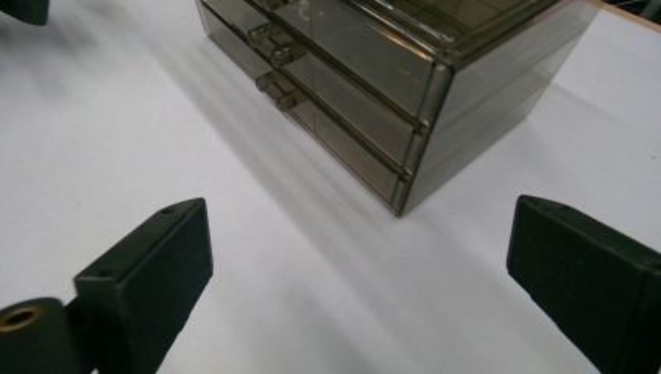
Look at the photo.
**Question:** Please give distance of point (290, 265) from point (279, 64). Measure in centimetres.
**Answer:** 11.6

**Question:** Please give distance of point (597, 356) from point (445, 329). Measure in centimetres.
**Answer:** 10.5

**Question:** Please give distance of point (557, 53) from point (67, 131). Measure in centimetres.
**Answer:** 31.9

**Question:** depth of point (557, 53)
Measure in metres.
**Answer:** 0.193

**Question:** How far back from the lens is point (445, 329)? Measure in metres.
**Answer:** 0.166

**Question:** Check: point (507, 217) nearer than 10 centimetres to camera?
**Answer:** no

